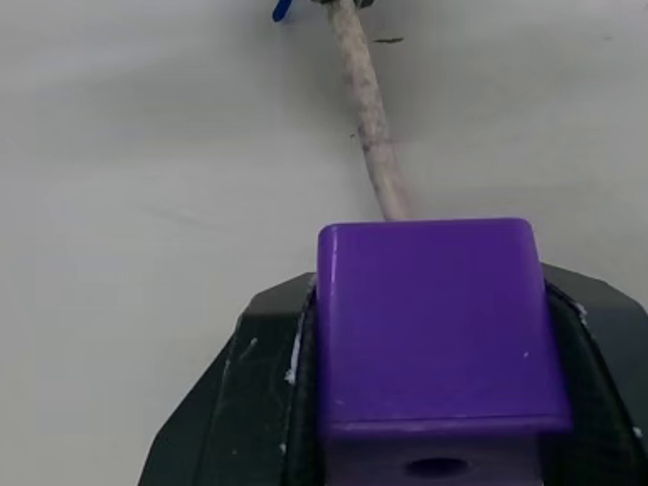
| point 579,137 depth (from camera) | 4.7 inches |
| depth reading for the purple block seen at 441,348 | 2.9 inches |
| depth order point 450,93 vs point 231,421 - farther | point 450,93 |
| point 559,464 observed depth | 2.9 inches |
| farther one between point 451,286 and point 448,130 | point 448,130 |
